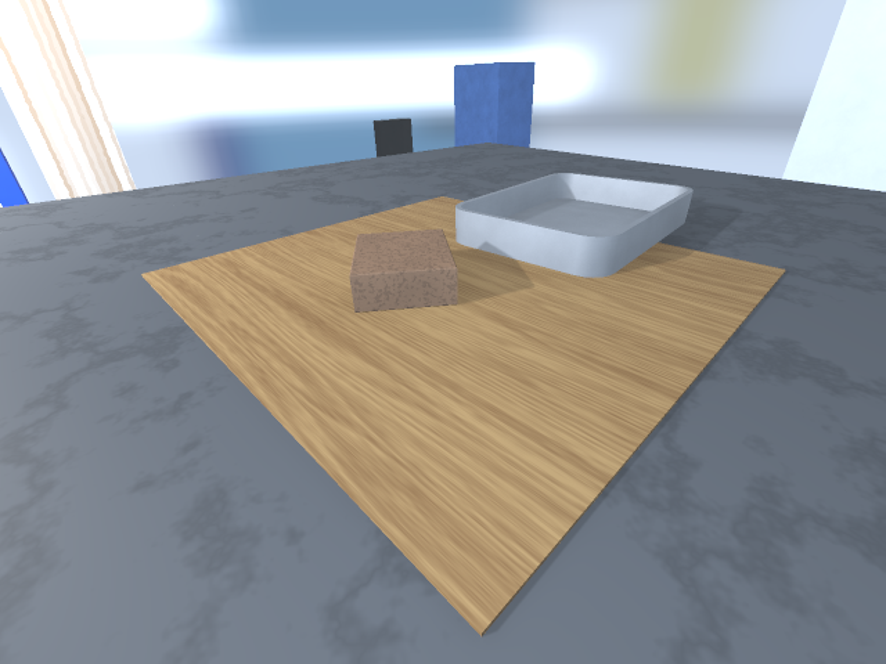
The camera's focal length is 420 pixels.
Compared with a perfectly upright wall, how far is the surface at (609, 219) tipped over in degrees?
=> 90
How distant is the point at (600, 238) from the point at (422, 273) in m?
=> 0.15
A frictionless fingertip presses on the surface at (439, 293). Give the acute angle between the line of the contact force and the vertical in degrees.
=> 90
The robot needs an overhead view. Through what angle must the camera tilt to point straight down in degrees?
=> 59
